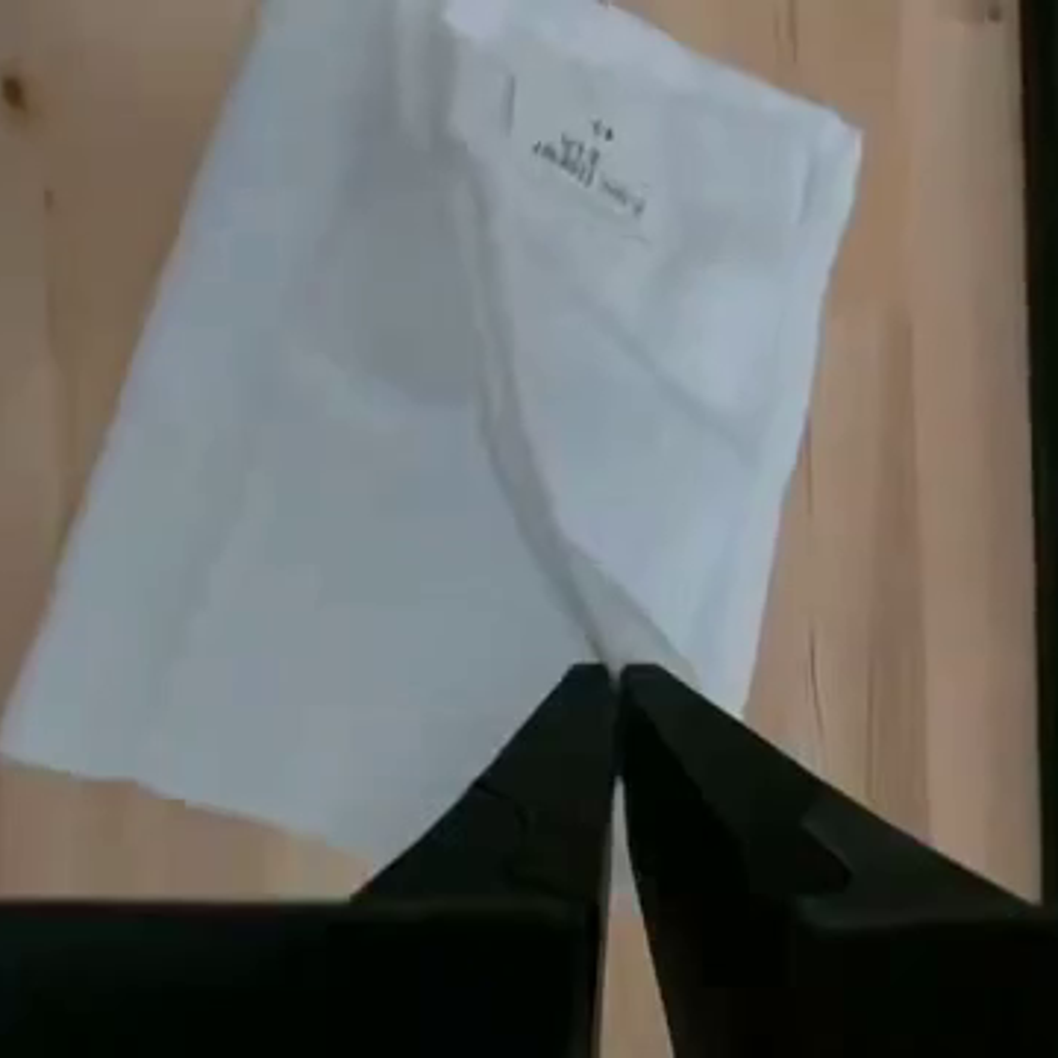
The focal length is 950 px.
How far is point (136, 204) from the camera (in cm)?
23.1
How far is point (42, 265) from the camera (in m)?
0.224
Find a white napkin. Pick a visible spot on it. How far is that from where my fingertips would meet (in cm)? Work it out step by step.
Where the fingertips would meet: at (614, 695), depth ≈ 10.9 cm
White napkin: at (439, 483), depth ≈ 26.0 cm
Ahead = object depth − fingertip depth = 26.0 − 10.9 = 15.1 cm
Right of the fingertips ≈ -3.3 cm
Down from the fingertips ≈ -3.2 cm
Distance = √(ahead² + right² + down²) = √(15.1² + (-3.3)² + (-3.2)²) = 15.8 cm
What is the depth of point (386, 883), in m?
0.060
